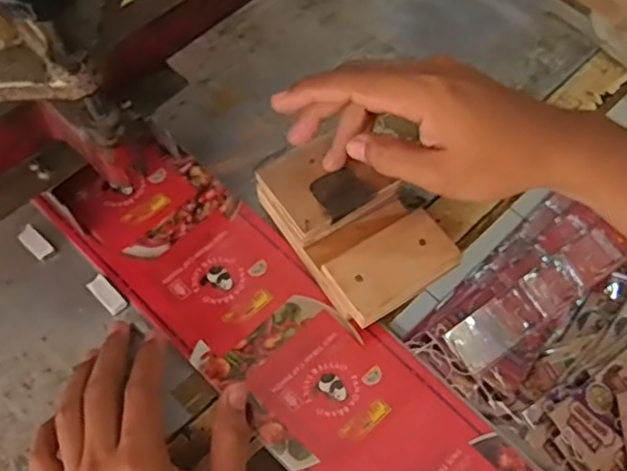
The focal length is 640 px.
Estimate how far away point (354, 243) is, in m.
0.402
